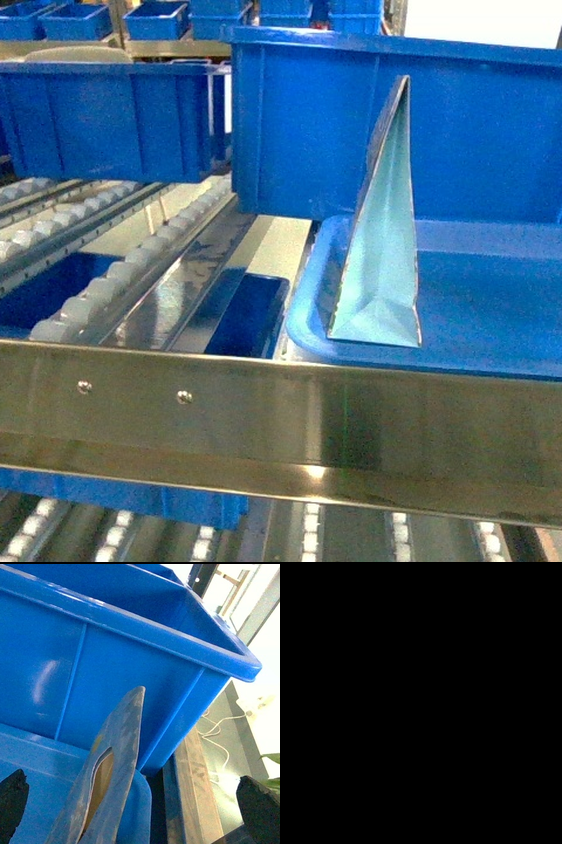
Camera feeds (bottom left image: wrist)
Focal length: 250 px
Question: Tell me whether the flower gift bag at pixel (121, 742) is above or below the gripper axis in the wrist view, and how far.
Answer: up 8 mm

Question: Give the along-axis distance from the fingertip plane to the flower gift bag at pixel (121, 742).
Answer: 14 mm

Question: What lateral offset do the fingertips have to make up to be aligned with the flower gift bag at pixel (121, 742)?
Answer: left 4 mm

